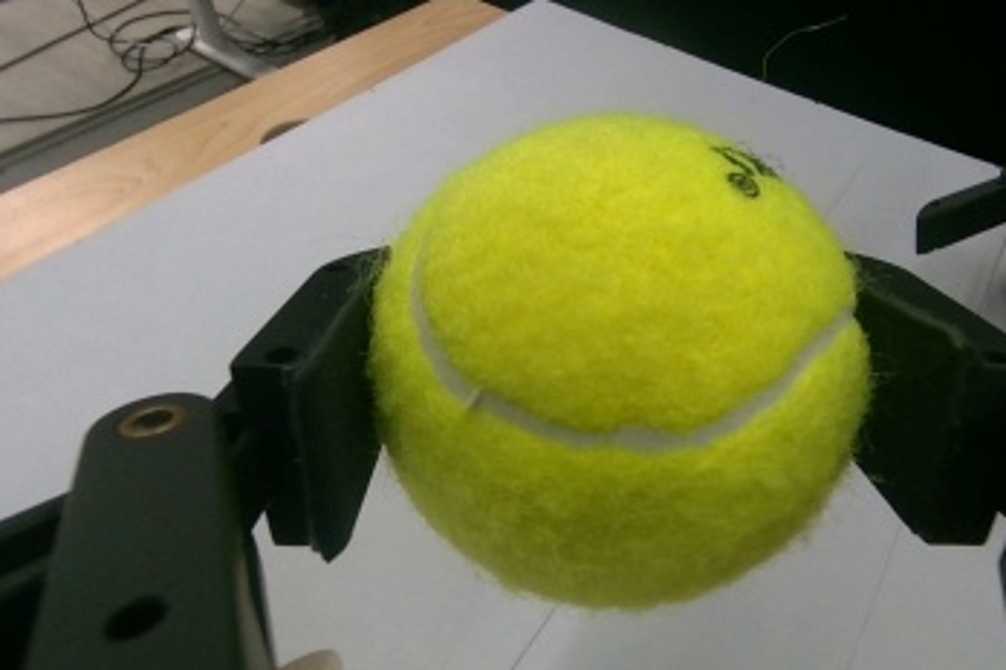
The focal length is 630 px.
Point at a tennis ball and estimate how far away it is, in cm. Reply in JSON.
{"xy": [617, 365], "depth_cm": 7.4}
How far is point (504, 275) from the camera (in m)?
0.077
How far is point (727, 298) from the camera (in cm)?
7.6
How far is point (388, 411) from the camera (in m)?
0.090
